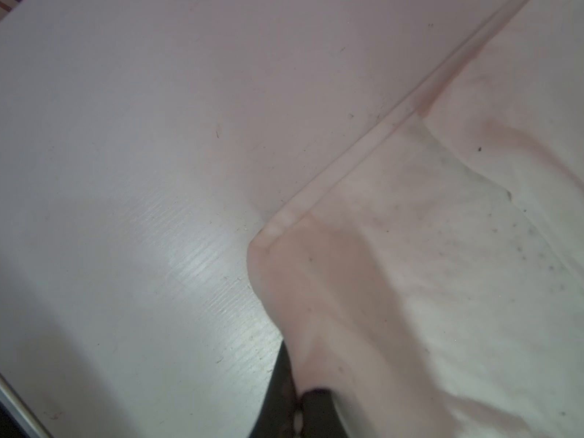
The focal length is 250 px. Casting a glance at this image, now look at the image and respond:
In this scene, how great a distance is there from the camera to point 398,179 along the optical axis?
15.2cm

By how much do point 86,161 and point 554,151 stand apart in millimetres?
291

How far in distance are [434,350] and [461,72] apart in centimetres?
16.4

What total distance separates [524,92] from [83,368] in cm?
32.3

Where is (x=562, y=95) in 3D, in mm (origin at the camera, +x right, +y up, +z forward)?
(166, 71, 147)

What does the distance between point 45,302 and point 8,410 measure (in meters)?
0.072

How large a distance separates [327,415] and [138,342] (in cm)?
15.1

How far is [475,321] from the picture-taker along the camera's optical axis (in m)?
0.156

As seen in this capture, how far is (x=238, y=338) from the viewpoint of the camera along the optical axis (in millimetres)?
161

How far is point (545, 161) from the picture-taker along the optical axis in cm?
14.9

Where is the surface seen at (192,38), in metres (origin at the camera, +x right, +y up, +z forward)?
(-0.061, 0.103, 0.148)

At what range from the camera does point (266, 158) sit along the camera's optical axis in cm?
15.2

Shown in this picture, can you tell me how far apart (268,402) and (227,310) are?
101 mm

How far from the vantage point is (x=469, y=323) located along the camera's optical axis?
6.15 inches

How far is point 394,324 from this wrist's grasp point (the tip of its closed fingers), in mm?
91

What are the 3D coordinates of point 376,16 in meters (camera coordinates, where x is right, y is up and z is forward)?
(0.051, 0.115, 0.146)

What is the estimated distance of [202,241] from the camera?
0.156m

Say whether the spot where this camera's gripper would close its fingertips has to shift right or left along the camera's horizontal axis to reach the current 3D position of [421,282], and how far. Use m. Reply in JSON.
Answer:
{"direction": "right", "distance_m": 0.082}

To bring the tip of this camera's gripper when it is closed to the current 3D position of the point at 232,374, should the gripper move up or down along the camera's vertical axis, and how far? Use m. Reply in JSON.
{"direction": "down", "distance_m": 0.045}

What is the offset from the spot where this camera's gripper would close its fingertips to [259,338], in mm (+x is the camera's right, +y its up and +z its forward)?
(-22, -23, 66)

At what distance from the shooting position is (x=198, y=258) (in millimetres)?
157

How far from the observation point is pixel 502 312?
155 mm
